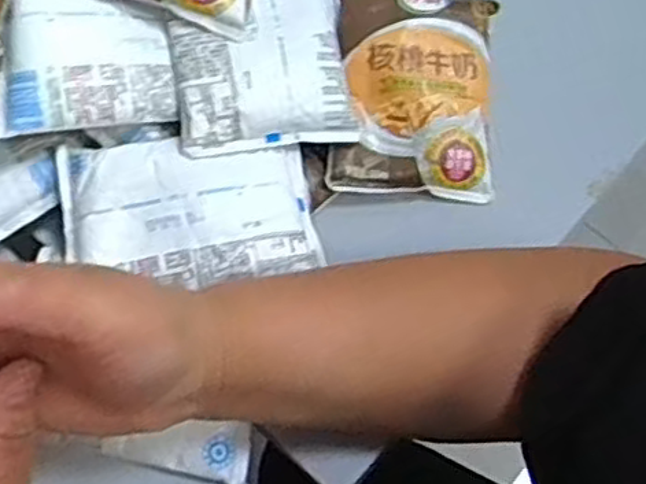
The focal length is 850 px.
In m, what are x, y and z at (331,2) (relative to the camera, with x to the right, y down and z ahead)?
(0.005, -0.138, 0.481)

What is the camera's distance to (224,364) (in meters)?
0.352

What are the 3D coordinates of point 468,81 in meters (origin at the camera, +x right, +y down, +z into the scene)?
(0.084, -0.093, 0.480)

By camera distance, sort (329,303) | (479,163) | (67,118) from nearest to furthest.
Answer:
(329,303), (67,118), (479,163)

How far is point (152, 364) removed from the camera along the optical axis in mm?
327

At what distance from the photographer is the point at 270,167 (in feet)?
1.505

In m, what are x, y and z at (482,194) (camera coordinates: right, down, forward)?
(0.092, -0.028, 0.482)

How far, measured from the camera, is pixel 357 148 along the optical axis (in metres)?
0.475

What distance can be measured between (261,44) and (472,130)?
0.420ft

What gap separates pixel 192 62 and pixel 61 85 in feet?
0.219

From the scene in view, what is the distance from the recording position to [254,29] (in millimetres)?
455

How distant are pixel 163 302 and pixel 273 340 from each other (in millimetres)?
49

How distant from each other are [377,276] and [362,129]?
0.113 metres

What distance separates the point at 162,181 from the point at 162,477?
0.479 ft

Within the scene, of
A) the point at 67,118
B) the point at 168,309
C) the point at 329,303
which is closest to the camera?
the point at 168,309

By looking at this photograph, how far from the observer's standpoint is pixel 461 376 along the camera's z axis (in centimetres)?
37.9

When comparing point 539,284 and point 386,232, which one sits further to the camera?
point 386,232

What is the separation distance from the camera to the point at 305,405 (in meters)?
0.378

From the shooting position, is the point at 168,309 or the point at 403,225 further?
the point at 403,225

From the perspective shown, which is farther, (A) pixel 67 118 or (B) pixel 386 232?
(B) pixel 386 232

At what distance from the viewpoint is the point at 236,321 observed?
357mm

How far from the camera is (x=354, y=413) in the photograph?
386 mm

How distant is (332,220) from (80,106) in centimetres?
14.9
